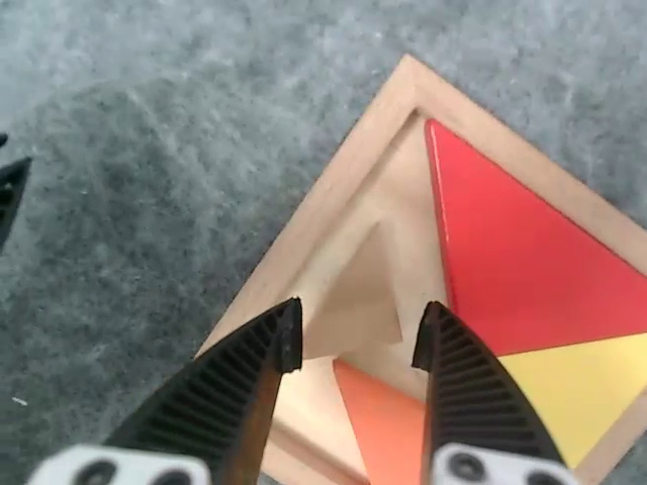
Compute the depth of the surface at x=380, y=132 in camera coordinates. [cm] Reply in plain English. From where the picture was taken, the surface at x=380, y=132 is about 12.6 cm away.
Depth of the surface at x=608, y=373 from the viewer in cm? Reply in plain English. From the lens, the surface at x=608, y=373 is about 13.1 cm away.
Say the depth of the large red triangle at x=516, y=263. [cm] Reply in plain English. The large red triangle at x=516, y=263 appears at a camera distance of 12.8 cm.
